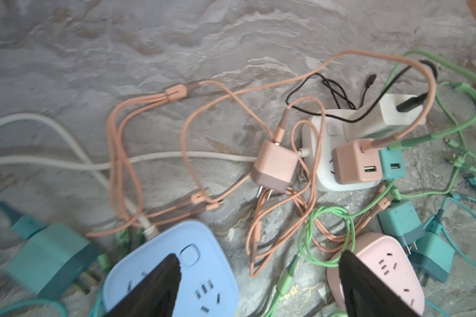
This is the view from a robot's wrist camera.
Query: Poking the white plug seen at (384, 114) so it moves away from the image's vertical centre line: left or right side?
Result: left
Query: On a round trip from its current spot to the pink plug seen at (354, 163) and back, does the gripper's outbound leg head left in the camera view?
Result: no
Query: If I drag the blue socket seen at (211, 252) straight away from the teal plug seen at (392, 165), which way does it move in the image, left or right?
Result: left
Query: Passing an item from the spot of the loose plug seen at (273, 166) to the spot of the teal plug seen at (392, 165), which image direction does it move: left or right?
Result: right
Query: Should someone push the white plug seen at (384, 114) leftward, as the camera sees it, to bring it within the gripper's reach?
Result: yes
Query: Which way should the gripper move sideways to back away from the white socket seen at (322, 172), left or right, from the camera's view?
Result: left
